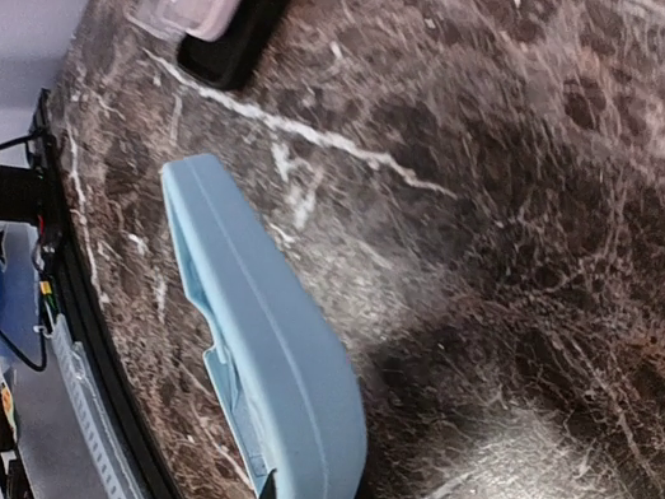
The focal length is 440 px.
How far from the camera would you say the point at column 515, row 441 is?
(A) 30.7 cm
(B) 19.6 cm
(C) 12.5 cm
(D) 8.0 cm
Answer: C
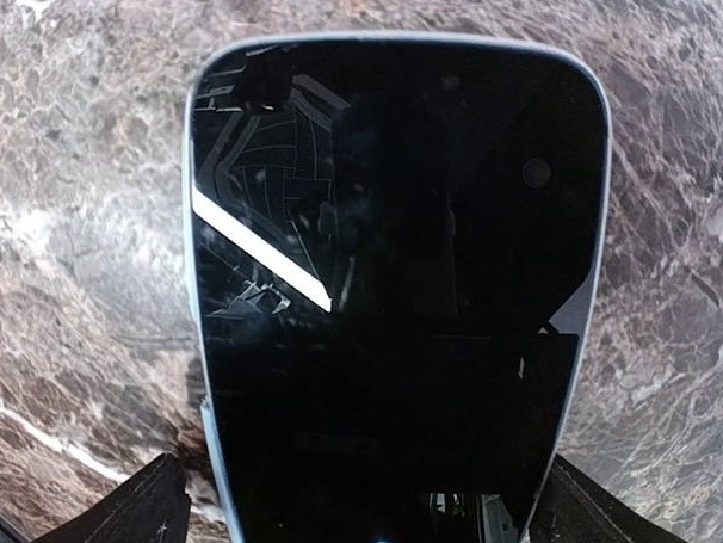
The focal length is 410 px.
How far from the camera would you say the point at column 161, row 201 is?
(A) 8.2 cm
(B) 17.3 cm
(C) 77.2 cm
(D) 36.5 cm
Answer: A
